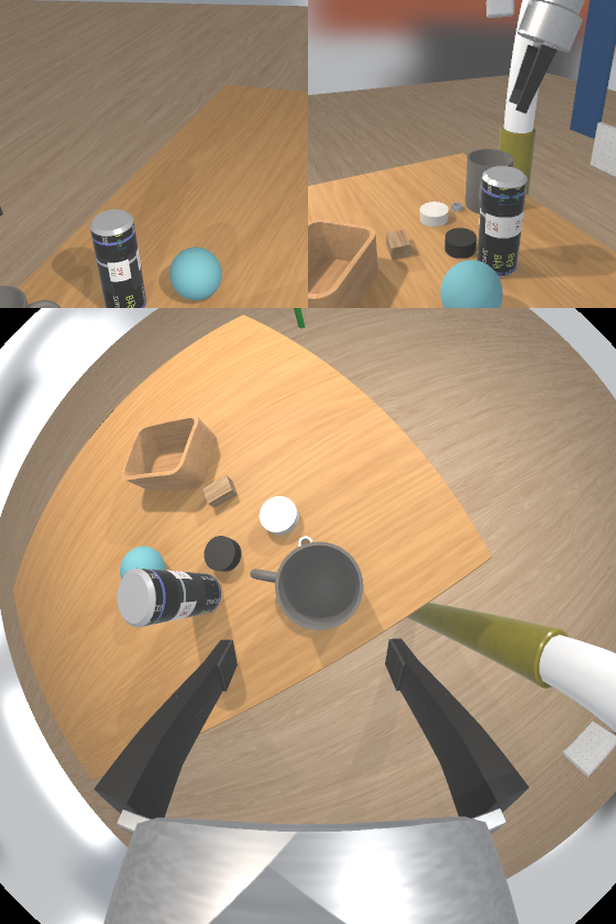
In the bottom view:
Point (110, 651) or the mug located at (317, 585): which one is nearer the camera? Closer: the mug located at (317, 585)
How much more distant from the viewpoint is the bin located at (167, 454) than the can located at (165, 595)? 103 millimeters farther.
Which has the larger distance to the camera, point (511, 602) or the ball located at (141, 560)? Farther: point (511, 602)
Guess how far point (220, 553) is from the lens. Roughly 288 millimeters.
What's the range from the camera to the cylinder located at (223, 553)? 288 millimeters from the camera.
How far does the block located at (220, 491) lie from the point of view of this shot? Roughly 281 millimeters.
Under 440 millimeters from the camera, the cap located at (278, 514)? Return a boolean. true
In this picture, how far from the camera is point (261, 782)? Roughly 1376 millimeters.
